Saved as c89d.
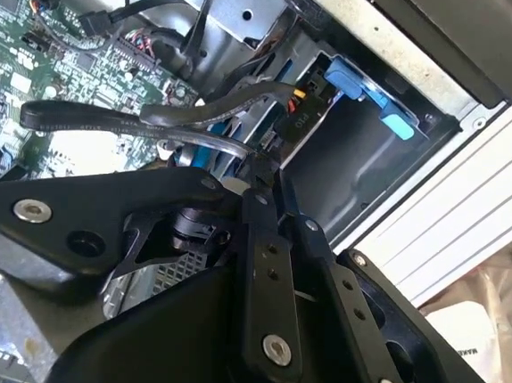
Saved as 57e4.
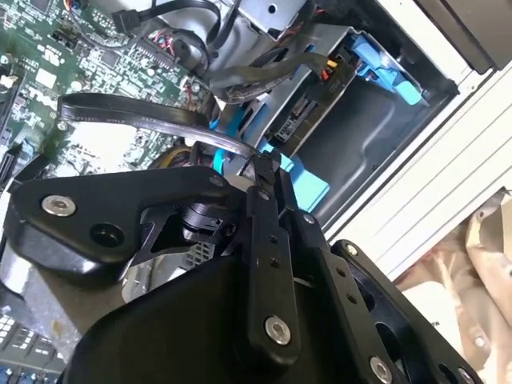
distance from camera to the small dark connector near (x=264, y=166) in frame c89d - 14.4 cm
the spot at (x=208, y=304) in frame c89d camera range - 7.5 cm
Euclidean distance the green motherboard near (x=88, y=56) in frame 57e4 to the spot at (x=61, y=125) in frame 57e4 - 6.8 cm
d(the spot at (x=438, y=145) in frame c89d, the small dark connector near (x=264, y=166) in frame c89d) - 8.0 cm
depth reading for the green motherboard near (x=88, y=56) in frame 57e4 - 26.4 cm
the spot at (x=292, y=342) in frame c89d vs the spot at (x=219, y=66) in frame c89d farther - the spot at (x=219, y=66) in frame c89d
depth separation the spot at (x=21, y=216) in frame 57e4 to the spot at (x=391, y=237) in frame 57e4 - 38.0 cm
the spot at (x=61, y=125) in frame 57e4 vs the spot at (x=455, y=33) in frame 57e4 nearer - the spot at (x=455, y=33) in frame 57e4
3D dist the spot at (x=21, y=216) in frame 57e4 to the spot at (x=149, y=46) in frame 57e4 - 24.1 cm
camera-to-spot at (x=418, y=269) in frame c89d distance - 43.3 cm
